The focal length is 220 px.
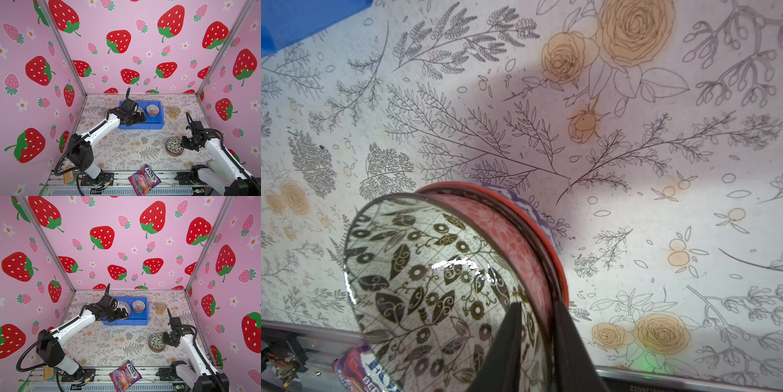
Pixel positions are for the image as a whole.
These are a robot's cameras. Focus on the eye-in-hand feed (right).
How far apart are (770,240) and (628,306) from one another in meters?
0.099

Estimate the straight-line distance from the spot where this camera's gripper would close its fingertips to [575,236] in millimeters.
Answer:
82

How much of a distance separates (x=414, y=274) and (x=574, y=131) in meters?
0.130

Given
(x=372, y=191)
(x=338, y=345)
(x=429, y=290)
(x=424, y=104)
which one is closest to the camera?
(x=429, y=290)

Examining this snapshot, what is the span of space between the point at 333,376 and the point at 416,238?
0.417 meters

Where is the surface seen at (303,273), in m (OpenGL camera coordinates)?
(-0.286, -0.095, -0.314)

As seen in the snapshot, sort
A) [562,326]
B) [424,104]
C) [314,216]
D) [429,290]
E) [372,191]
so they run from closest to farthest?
[562,326] → [429,290] → [424,104] → [372,191] → [314,216]

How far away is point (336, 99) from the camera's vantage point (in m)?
0.201

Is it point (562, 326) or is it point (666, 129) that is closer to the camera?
point (562, 326)

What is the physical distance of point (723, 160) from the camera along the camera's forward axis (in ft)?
0.394

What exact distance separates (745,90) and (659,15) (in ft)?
0.192

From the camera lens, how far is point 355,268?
4.57 inches

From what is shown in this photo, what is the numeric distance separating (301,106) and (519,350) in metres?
0.278

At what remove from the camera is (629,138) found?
5.24 inches

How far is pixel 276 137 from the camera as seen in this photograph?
0.242 m

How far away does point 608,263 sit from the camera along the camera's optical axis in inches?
6.47

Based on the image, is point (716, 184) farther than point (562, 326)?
Yes

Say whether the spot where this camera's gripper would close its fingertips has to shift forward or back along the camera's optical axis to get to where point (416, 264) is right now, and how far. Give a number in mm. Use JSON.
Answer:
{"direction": "forward", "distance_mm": 42}

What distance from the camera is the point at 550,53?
0.133 meters

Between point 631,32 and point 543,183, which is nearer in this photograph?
point 631,32

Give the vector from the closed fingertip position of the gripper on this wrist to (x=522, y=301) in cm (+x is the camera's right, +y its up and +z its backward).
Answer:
(-0.5, -1.5, -4.9)

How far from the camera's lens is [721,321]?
0.149 meters

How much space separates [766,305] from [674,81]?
0.496 ft

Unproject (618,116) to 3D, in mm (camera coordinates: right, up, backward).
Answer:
(60, 46, -131)

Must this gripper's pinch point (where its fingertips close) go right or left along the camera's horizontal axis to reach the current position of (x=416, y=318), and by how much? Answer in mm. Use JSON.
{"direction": "left", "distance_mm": 68}

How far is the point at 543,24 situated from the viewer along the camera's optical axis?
0.425 feet

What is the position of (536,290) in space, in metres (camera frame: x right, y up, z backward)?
(0.005, -0.030, -0.076)
